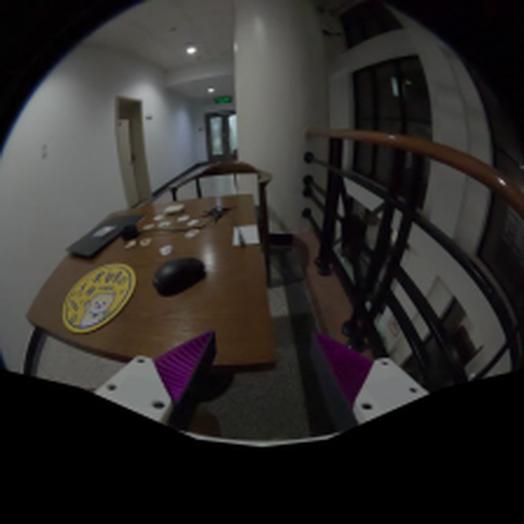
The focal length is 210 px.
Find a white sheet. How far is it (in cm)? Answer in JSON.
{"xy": [244, 235], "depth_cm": 52.3}
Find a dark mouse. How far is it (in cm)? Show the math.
Location: (178, 277)
Endpoints: (172, 259), (184, 288)
Size in the image = √((184 - 172)² + (288 - 259)²) = 31 px
Physical size ≈ 5.7 cm
Depth = focal length × physical size / size in the image = 210 × 5.7 / 31 = 38.6 cm
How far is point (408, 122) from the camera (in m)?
2.737
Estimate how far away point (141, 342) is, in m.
0.253
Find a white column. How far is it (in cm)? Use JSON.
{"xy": [277, 94], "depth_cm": 115.9}
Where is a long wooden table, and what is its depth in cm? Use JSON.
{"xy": [223, 293], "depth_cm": 34.7}
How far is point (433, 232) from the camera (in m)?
0.365
